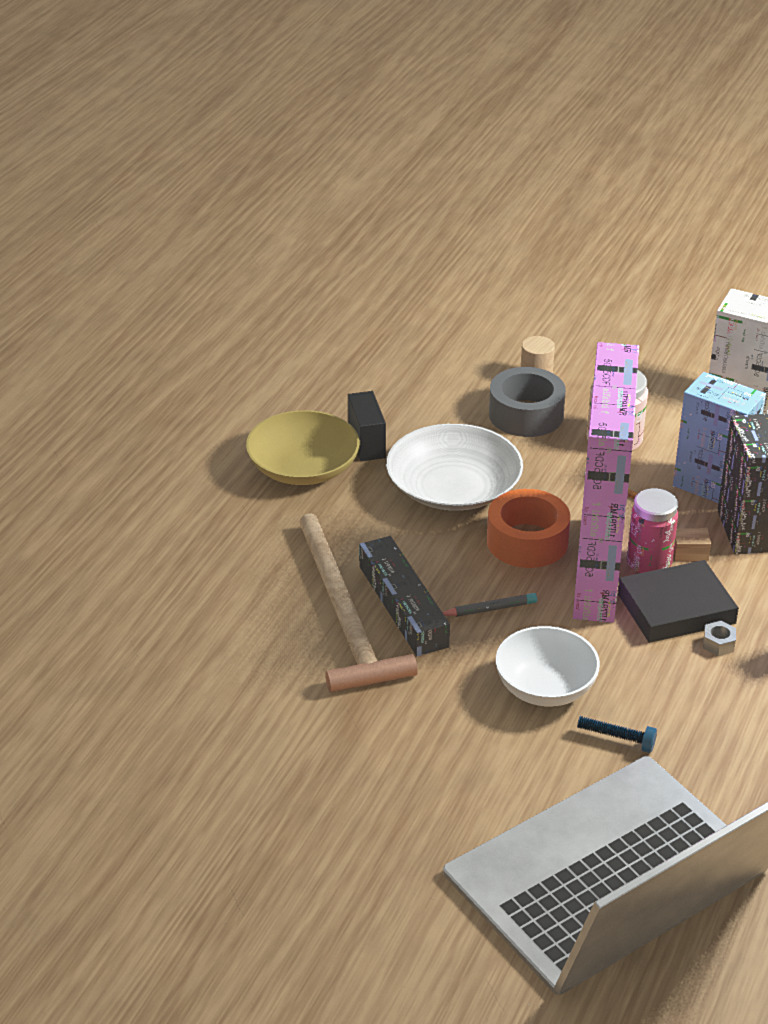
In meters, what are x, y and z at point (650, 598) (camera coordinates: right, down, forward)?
(0.339, 0.110, 2.396)

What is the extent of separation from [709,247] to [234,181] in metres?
0.838

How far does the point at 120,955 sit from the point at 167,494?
0.795m

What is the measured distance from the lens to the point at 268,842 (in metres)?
2.110

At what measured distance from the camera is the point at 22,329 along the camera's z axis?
293.9cm

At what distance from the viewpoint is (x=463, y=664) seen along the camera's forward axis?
2.340m

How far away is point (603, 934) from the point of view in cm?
187.3

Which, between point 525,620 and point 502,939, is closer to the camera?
point 502,939

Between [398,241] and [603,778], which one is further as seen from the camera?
[398,241]

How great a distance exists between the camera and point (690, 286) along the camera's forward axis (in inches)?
119.89

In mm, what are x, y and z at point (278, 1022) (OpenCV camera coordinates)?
(-108, 521, 1920)

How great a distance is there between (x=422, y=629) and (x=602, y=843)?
379 millimetres

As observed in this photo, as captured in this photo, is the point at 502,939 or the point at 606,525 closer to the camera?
the point at 502,939

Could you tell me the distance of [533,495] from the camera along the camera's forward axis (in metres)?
2.532

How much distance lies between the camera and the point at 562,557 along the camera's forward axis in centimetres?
250.5

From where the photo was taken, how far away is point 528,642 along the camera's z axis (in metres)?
2.335

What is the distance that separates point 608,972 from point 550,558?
666 mm
